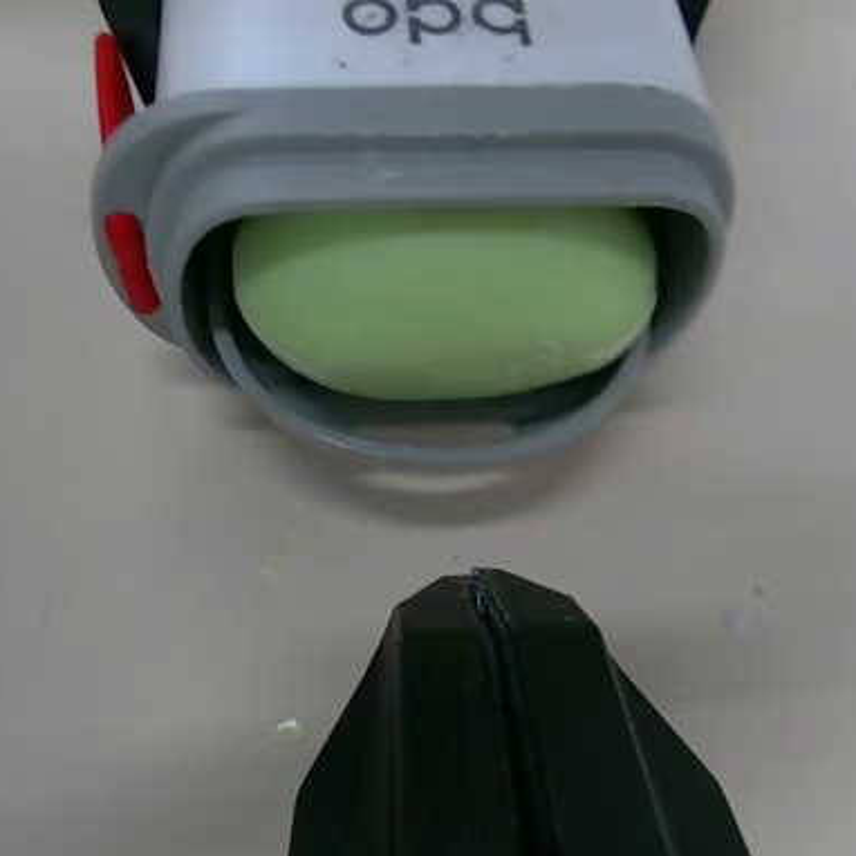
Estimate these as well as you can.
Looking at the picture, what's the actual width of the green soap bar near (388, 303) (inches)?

0.9 inches

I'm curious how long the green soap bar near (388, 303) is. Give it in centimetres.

4.8 centimetres

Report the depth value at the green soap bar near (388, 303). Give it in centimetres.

9.8 centimetres

